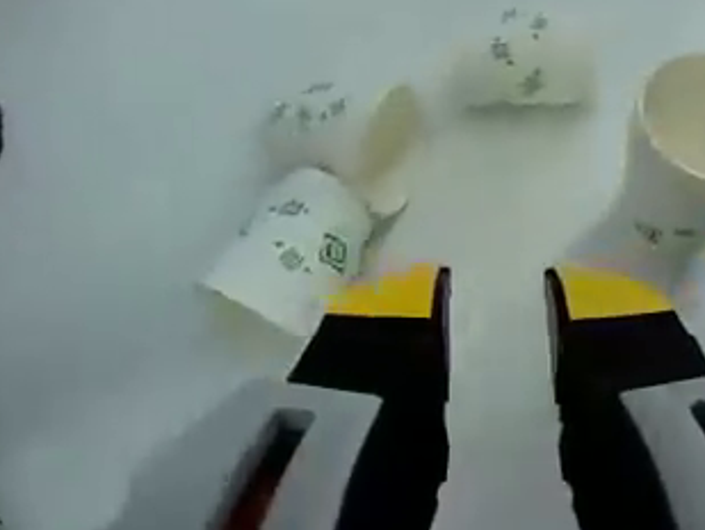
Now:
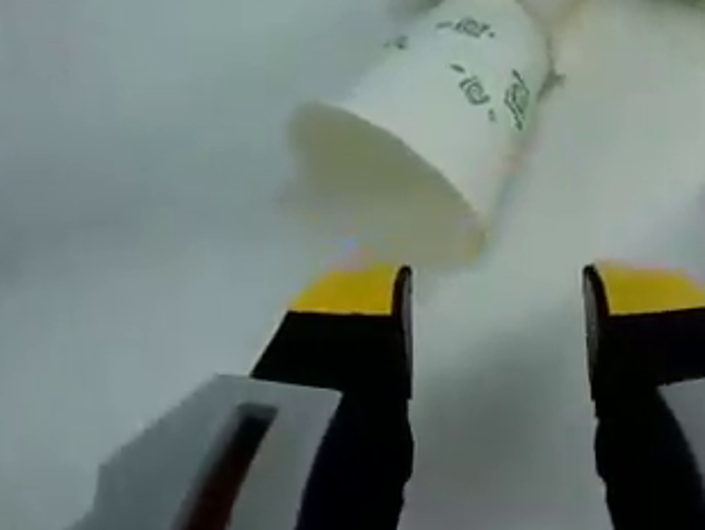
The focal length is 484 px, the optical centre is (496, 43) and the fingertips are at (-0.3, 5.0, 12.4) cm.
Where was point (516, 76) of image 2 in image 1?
[329, 237]
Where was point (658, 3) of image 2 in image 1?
[491, 119]
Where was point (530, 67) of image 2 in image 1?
[345, 225]
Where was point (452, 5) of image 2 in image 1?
[287, 186]
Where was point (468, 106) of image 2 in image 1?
[287, 272]
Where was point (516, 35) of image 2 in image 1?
[328, 204]
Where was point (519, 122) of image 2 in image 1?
[339, 269]
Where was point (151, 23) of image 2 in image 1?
[101, 208]
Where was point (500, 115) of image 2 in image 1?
[317, 270]
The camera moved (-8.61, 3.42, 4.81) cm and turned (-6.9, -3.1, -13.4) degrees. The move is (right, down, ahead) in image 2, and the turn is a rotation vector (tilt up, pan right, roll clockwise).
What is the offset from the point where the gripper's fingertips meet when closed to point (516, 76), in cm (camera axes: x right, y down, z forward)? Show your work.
In image 1: (329, 237)
Lens distortion: too large to triangulate
Depth by eye ≈ 16.0 cm
Right of the camera = (x − centre x) × depth / focal length = (516 − 496) × 16.0 / 484 = 0.7 cm
Down from the camera = (y − centre y) × depth / focal length = (76 − 43) × 16.0 / 484 = 1.1 cm
Offset = (right, down, depth) − fingertips = (0.7, 1.1, 16.0) − (-0.3, 5.0, 12.4) = (1.0, -3.9, 3.6) cm
If I closed now, would that point be between the fingertips? no
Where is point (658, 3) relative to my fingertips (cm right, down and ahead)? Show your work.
In image 1: (491, 119)
Lens distortion: small
Corrected for the turn = (491, 119) rotated by (6.9, 3.1, 13.4) degrees = (506, 60)
Parallax in x = 506 − 658 = -152 px
Pixels from centre = 506 − 496 = 10 px
Depth = (focal length × move right − pixels from centre × move ahead) / parallax = (484 × (-8.61) − 10 × 4.81) / (-152) = (-4167.24 − 48.1) / (-152) = -4215.34 / (-152) = 27.7 cm
Right of the camera ≈ 9.7 cm
Down from the camera ≈ -2.4 cm
Offset = (right, down, depth) − fingertips = (9.7, -2.4, 27.7) − (-0.3, 5.0, 12.4) = (10.0, -7.4, 15.3) cm
If I closed now, would that point be between the fingertips? no
